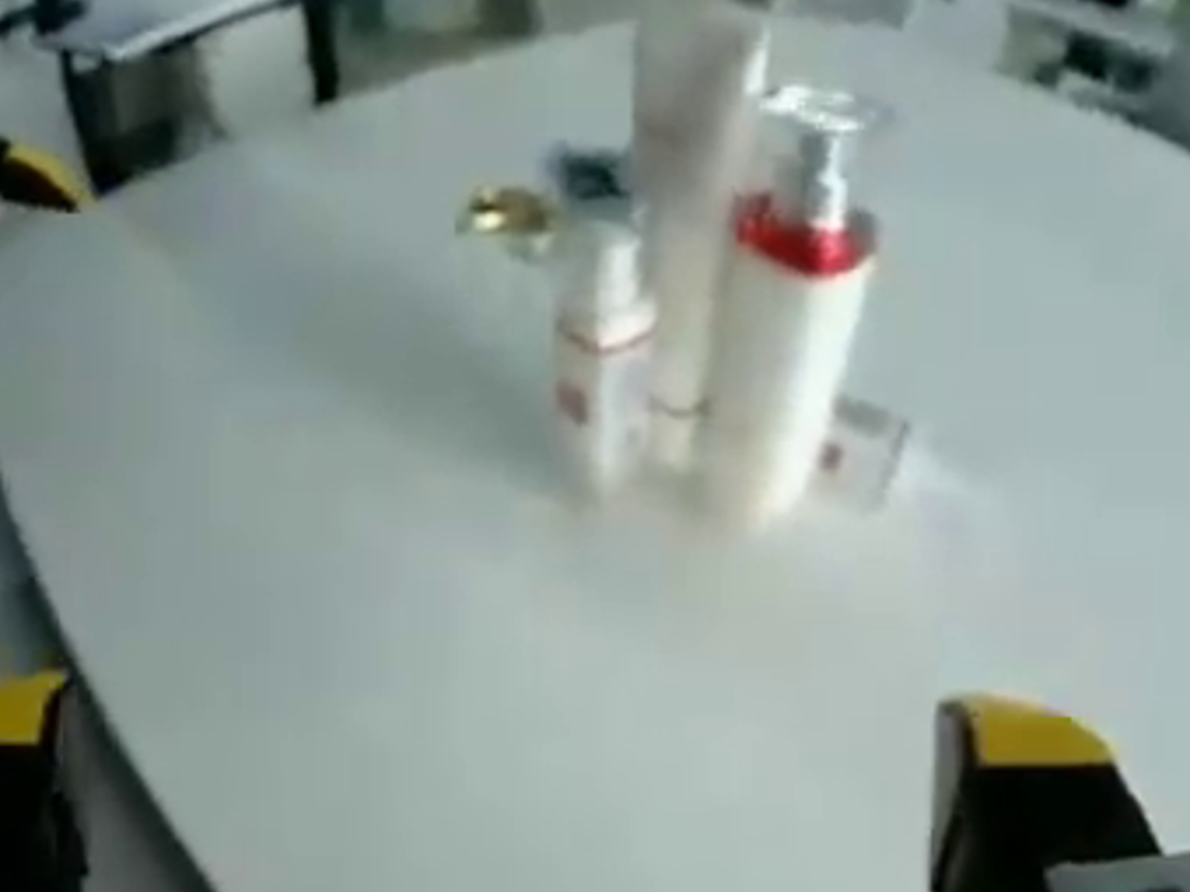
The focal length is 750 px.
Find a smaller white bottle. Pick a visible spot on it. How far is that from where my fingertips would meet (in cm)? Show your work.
Where the fingertips would meet: at (563, 666), depth ≈ 12.8 cm
Smaller white bottle: at (607, 316), depth ≈ 23.8 cm
Ahead = object depth − fingertip depth = 23.8 − 12.8 = 11.0 cm
Right of the fingertips ≈ 2.3 cm
Down from the fingertips ≈ -7.0 cm
Straight-line distance = √(ahead² + right² + down²) = √(11.0² + 2.3² + (-7.0)²) = 13.2 cm
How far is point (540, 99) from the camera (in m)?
0.699
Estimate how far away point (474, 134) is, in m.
0.627
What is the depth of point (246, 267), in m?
0.468
